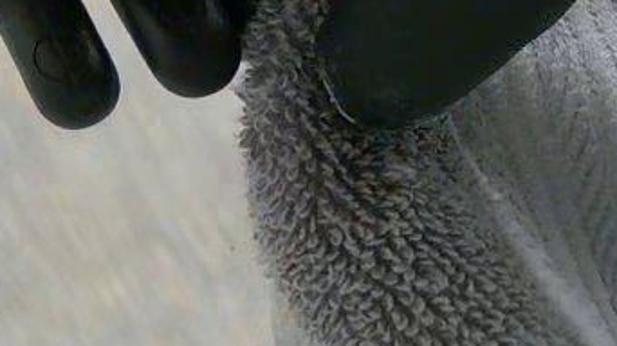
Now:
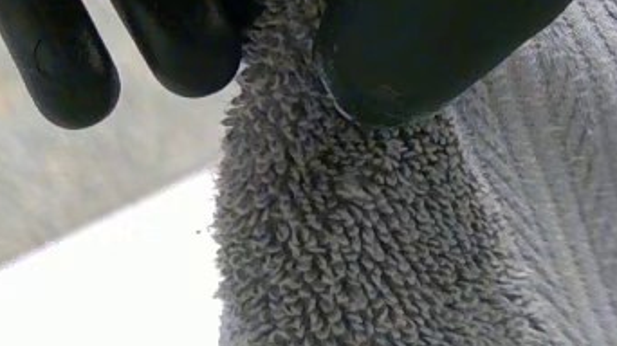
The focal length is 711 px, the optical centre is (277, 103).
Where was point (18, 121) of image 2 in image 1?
out of view
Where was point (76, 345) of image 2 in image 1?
out of view
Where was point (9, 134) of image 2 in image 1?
out of view
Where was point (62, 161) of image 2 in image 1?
out of view
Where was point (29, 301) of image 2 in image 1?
out of view
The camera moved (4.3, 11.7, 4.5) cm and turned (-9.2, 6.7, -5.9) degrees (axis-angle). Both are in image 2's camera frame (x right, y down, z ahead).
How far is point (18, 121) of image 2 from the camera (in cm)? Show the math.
Same point in image 1: out of view, so can't triangulate
Depth by eye ≈ 62.8 cm
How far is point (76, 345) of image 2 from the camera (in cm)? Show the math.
Same point in image 1: out of view, so can't triangulate
Depth by eye ≈ 47.9 cm
